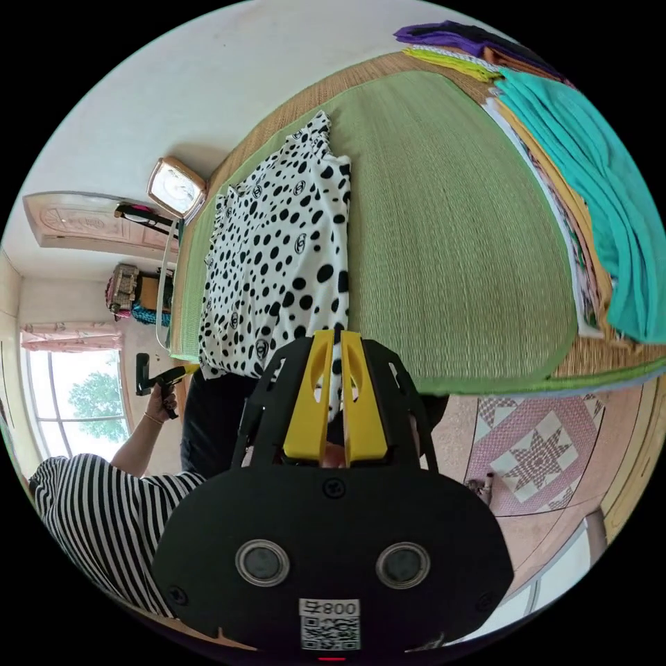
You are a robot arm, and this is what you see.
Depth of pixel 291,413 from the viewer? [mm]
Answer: 70 millimetres
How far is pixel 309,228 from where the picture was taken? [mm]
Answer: 273 millimetres
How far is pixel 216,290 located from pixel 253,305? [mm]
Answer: 198 millimetres
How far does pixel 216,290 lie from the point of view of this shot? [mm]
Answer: 441 millimetres
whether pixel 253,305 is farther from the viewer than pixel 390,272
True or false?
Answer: true
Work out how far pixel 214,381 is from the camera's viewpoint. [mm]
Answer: 459 millimetres
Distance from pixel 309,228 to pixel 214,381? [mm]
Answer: 440 millimetres
